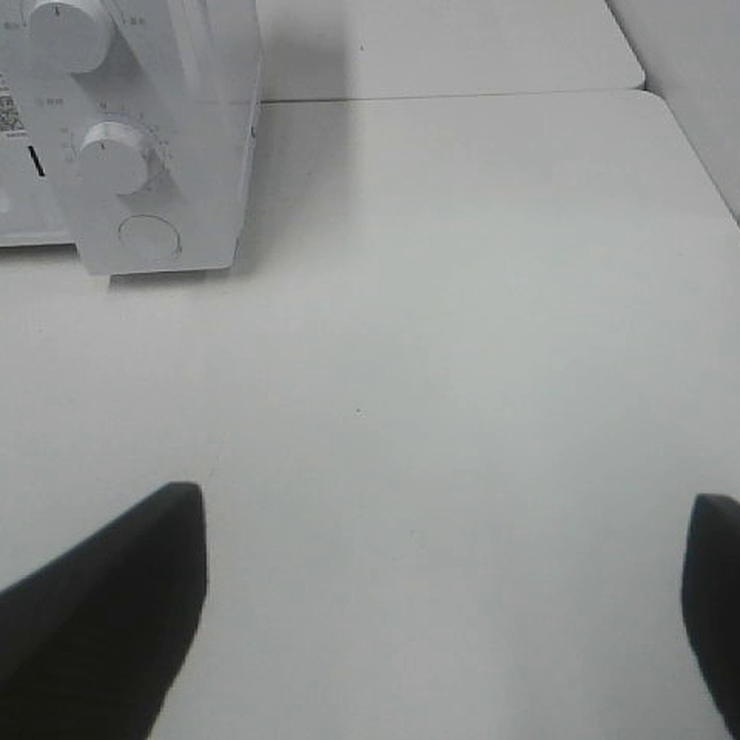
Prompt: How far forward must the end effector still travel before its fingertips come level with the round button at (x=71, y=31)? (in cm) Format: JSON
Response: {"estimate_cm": 30.4}

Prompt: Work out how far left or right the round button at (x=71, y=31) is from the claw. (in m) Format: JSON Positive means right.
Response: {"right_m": -0.177}

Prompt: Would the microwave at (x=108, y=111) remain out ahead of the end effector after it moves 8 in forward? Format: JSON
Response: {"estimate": true}

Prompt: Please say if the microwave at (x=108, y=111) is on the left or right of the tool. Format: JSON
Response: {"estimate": "left"}

